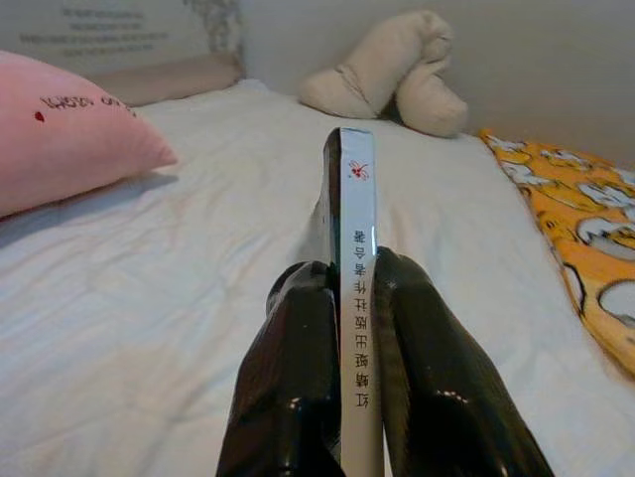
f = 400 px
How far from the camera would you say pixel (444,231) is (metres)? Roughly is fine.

approximately 0.57 m

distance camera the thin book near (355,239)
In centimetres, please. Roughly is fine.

approximately 9 cm

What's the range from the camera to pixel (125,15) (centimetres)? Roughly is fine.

approximately 82 cm

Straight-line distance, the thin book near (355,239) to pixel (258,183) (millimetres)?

approximately 525 mm

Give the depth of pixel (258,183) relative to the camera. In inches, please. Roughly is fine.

approximately 24 in

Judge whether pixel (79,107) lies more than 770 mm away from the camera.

no

